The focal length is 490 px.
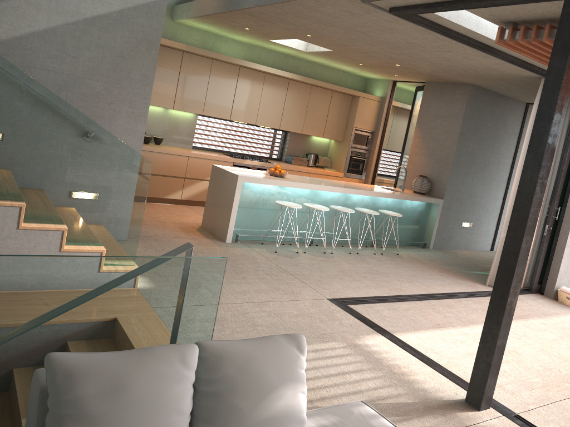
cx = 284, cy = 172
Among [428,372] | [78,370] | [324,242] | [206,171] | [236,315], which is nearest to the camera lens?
[78,370]

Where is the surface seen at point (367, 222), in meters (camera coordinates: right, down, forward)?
(1.33, 0.81, 7.94)

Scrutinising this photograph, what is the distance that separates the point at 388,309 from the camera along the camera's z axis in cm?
512

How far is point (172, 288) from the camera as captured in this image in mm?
2258

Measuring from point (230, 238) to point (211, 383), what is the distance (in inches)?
187

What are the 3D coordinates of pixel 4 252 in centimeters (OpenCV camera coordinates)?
(-211, 60, 371)

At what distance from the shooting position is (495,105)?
8897 millimetres

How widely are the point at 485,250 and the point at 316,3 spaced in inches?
261

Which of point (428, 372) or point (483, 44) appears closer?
point (428, 372)

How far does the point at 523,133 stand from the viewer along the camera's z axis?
31.3 feet

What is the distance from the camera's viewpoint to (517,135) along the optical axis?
372 inches

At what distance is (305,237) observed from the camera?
6.73m

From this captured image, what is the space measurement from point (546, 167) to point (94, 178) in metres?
3.39

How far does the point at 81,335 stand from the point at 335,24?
482cm

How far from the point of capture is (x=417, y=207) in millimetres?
8528

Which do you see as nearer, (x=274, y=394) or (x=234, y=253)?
(x=274, y=394)

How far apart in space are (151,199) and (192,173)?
2.58ft

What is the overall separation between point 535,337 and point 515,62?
3.13 m

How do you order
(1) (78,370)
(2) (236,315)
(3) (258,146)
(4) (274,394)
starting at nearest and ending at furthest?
1. (1) (78,370)
2. (4) (274,394)
3. (2) (236,315)
4. (3) (258,146)

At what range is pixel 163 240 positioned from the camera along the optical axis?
594 cm

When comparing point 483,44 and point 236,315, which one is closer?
point 236,315

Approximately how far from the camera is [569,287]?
23.4ft

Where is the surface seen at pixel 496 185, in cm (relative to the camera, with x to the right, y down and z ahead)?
(405, 25, 940)
